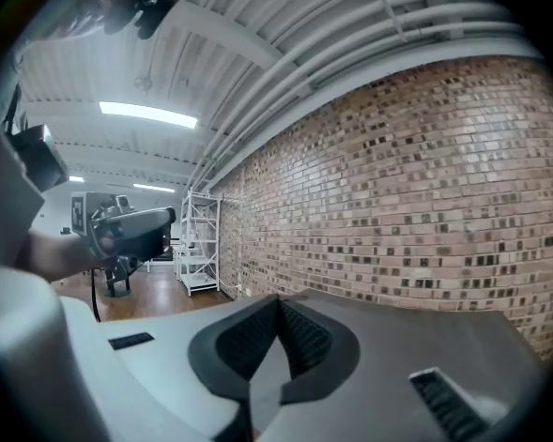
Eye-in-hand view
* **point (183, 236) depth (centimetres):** 310.4
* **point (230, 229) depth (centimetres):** 236.6
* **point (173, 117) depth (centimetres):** 115.2
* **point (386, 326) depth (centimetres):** 43.1
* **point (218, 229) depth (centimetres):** 275.2
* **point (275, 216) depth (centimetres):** 150.7
